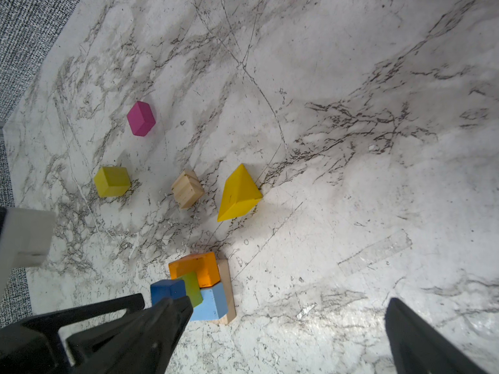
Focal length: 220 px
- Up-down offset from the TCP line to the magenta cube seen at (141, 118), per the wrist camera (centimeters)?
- The magenta cube seen at (141, 118) is 3.6 cm up.
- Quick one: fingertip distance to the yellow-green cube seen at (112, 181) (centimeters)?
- The yellow-green cube seen at (112, 181) is 31.1 cm away.
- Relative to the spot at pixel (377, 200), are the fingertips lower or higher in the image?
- In the image, the fingertips appear lower than the spot at pixel (377, 200).
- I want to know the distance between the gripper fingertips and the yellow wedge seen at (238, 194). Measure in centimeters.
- It measures 10.7 cm.
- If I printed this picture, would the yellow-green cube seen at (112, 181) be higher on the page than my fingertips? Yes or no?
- Yes.
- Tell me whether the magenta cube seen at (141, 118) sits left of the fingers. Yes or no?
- Yes.
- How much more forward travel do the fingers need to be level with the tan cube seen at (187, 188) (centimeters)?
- Close to 15.5 cm.
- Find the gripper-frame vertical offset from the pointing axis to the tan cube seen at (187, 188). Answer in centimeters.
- For the arm to point straight at the tan cube seen at (187, 188), its up/down shift in gripper coordinates is 2.2 cm down.
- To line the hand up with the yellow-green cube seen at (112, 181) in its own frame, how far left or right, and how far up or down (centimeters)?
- To line the gripper up with the yellow-green cube seen at (112, 181) in its own frame, it should move 22.7 cm left and 3.9 cm down.
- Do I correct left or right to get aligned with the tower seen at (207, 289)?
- Should be left.
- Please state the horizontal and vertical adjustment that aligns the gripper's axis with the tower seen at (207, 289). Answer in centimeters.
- To line the gripper up with the tower seen at (207, 289) in its own frame, it should move 7.0 cm left and 9.2 cm down.
